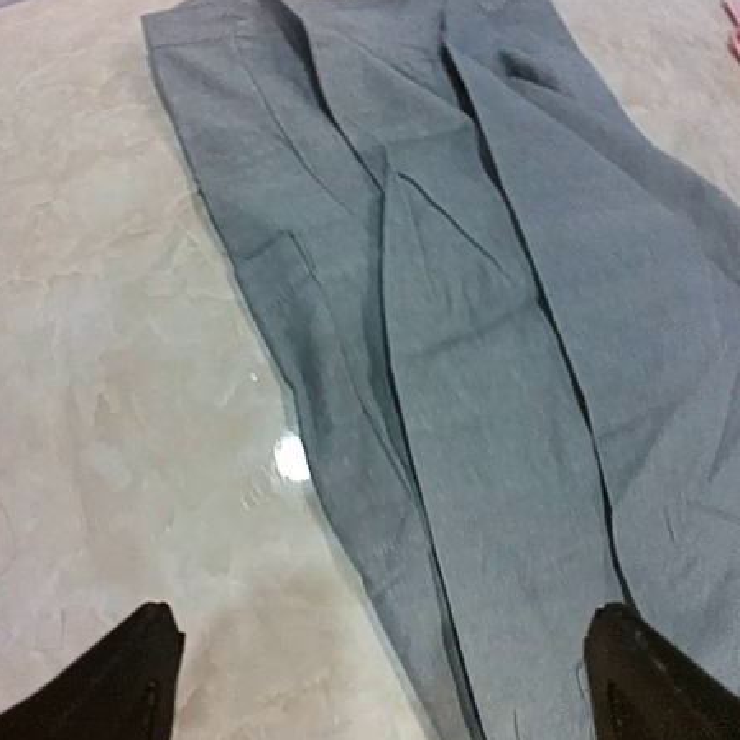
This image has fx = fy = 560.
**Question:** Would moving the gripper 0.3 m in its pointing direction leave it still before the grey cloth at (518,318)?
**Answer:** no

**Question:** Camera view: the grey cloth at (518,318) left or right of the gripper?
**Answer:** For alignment with the grey cloth at (518,318), the direction of travel is right.

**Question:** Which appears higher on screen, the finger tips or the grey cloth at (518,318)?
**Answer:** The grey cloth at (518,318) is higher in the image.

